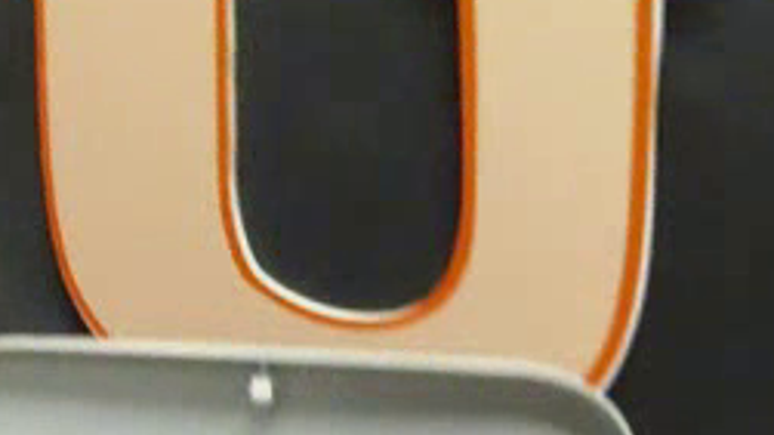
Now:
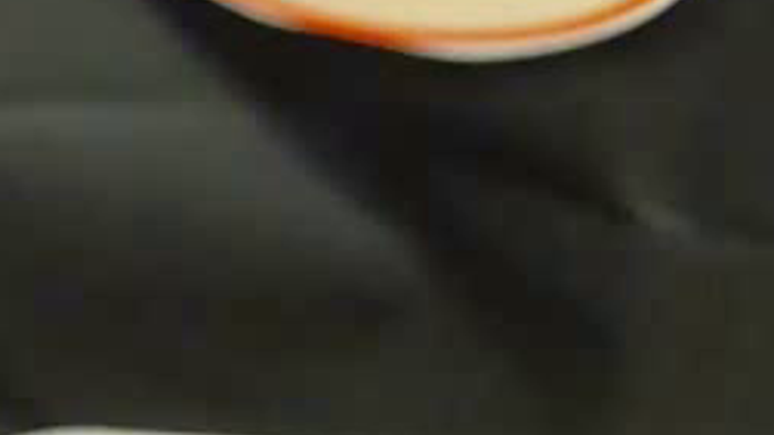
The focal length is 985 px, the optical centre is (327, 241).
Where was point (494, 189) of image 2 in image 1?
out of view
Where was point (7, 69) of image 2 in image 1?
out of view
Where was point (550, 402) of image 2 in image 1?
out of view
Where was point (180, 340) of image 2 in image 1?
out of view
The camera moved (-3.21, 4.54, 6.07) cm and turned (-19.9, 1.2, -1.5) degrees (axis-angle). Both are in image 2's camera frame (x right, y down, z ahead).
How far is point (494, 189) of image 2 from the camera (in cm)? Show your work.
Same point in image 1: out of view, so can't triangulate
Estimated depth ≈ 40.9 cm
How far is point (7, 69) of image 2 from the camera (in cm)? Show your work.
Same point in image 1: out of view, so can't triangulate
Estimated depth ≈ 44.2 cm
